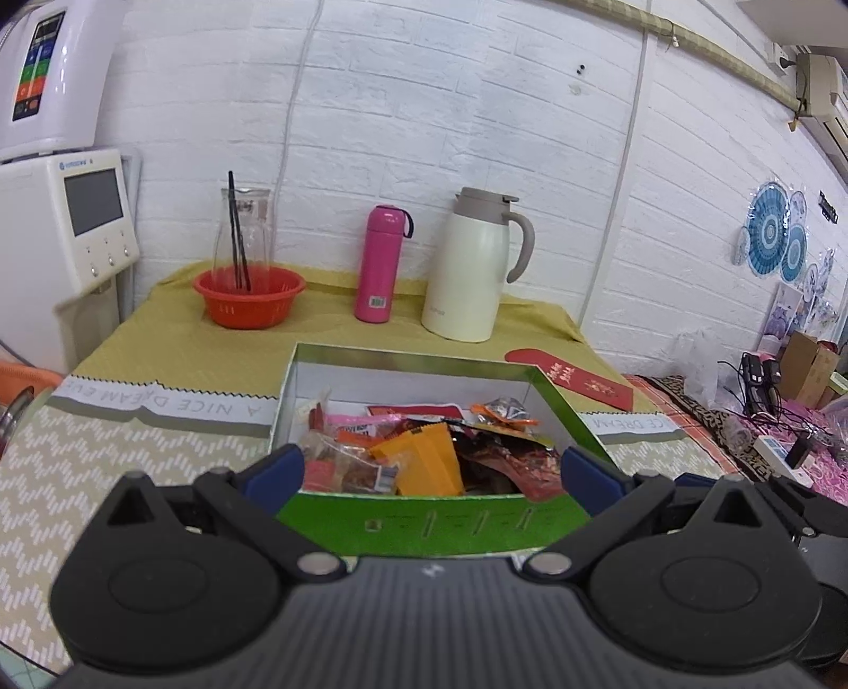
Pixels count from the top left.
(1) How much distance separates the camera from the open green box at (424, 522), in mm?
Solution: It's roughly 250 mm from the lens.
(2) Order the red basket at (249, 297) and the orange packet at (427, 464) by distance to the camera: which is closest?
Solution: Pretty sure it's the orange packet.
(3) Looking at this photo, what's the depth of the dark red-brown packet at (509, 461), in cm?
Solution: Close to 30.1 cm.
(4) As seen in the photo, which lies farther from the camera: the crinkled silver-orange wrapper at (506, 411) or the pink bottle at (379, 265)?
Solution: Looks like the pink bottle.
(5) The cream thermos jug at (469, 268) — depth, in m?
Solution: Somewhere near 0.642 m.
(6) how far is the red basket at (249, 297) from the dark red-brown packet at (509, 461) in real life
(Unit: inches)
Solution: I get 16.3 in.
